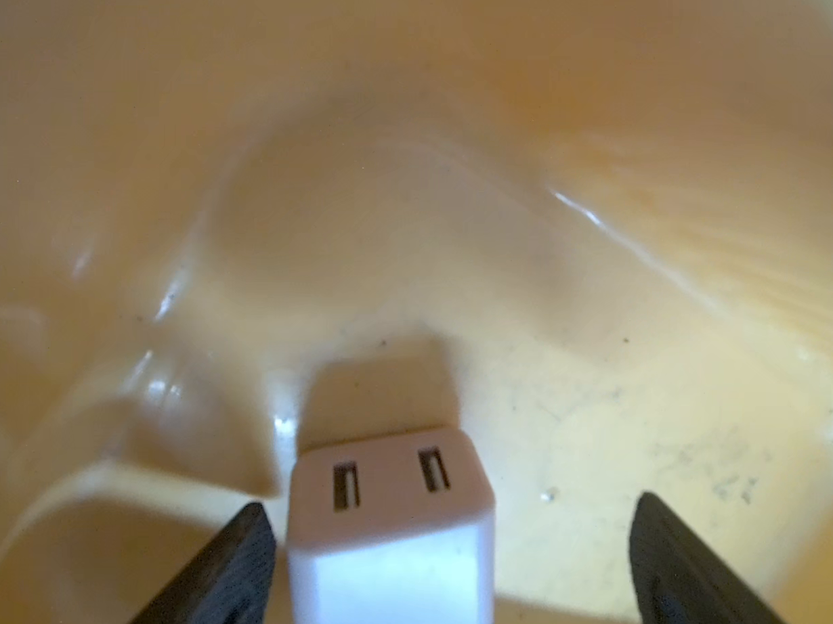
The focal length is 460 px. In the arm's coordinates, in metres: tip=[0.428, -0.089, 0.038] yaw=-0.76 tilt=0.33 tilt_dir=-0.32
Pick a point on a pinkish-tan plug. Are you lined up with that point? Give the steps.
Pinkish-tan plug: pixel (389, 545)
Where the gripper would land: (453, 512)
Offset right in the image ≈ -0.015 m
Offset up in the image ≈ 0.007 m, ignoring height (the point only appears below the landing spot because of the viewpoint)
Image right, in the arm's axes = (cos(yaw), sin(yaw)) = (cos(-0.76), sin(-0.76)) = (0.725, -0.689)
Image up, in the arm's axes = (-sin(yaw), cos(yaw)) = (0.689, 0.725)
Move = offset right * image right + offset up * image up = -0.015 * (0.725, -0.689) + 0.007 * (0.689, 0.725) = (-0.006, 0.015) m
New position = tip + move = (0.428, -0.089) + (-0.006, 0.015) = (0.422, -0.074) m
Length of the move = sqrt((-0.006)^2 + 0.015^2) = 0.016 m
Lined up (within 0.02 m)? 0.016 < 0.02, so yes
